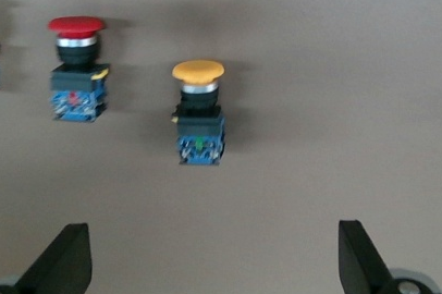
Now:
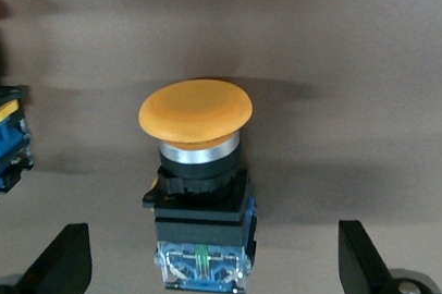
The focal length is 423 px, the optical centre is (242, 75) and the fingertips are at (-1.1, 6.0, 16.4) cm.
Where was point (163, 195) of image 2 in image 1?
[182, 110]
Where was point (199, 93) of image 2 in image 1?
[201, 62]
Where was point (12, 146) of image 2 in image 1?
[100, 94]
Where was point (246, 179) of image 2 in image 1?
[220, 108]
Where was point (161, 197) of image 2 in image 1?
[181, 112]
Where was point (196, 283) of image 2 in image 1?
[195, 160]
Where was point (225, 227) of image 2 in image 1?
[211, 126]
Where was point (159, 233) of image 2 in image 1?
[179, 131]
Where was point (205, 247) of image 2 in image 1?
[201, 138]
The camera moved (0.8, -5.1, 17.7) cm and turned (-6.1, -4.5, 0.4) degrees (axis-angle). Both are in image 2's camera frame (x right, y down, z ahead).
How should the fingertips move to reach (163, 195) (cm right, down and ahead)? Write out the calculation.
Match in image 1: (182, 110)
Lens distortion: small
Without the rotation = (182, 110) rotated by (6.1, 4.5, -0.4) degrees = (216, 65)
Parallax in y = 65 - 195 = -130 px
Pixels from centre = 65 - 75 = -10 px
Depth = (focal length * move down - pixels from centre * move ahead) / parallax = (423 * (-5.1) - (-10) * 17.7) / (-130) = (-2157.3 - (-177)) / (-130) = -1980.3 / (-130) = 15.2 cm
Right of the camera = (x - centre x) * depth / focal length = (163 - 242) * 15.2 / 423 = -2.8 cm
Down from the camera = (y - centre y) * depth / focal length = (195 - 75) * 15.2 / 423 = 4.3 cm
Offset = (right, down, depth) - fingertips = (-2.8, 4.3, 15.2) - (-1.1, 6.0, 16.4) = (-1.7, -1.7, -1.2) cm
If I closed now, would that point be between the fingertips? maybe
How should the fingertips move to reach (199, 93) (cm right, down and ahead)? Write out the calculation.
Match in image 1: (201, 62)
Lens distortion: small
Without the rotation = (201, 62) rotated by (6.1, 4.5, -0.4) degrees = (234, 17)
Parallax in y = 17 - 93 = -76 px
Pixels from centre = 17 - 75 = -58 px
Depth = (focal length * move down - pixels from centre * move ahead) / parallax = (423 * (-5.1) - (-58) * 17.7) / (-76) = (-2157.3 - (-1026.6)) / (-76) = -1130.7 / (-76) = 14.9 cm
Right of the camera = (x - centre x) * depth / focal length = (199 - 242) * 14.9 / 423 = -1.5 cm
Down from the camera = (y - centre y) * depth / focal length = (93 - 75) * 14.9 / 423 = 0.6 cm
Offset = (right, down, depth) - fingertips = (-1.5, 0.6, 14.9) - (-1.1, 6.0, 16.4) = (-0.4, -5.4, -1.5) cm
If I closed now, would that point be between the fingertips? no
